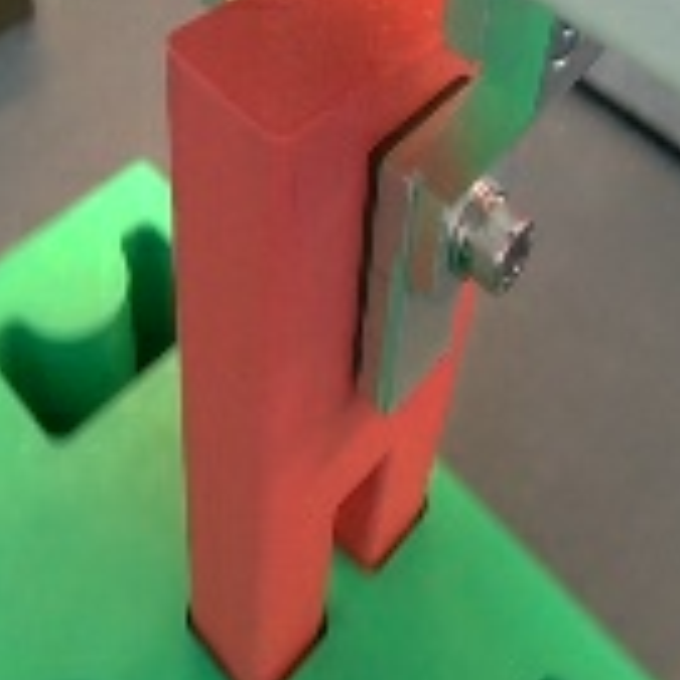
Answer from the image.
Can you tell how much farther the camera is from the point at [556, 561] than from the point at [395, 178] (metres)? 0.15
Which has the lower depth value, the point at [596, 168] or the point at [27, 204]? point at [27, 204]
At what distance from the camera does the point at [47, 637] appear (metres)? 0.17
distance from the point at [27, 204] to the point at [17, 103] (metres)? 0.05
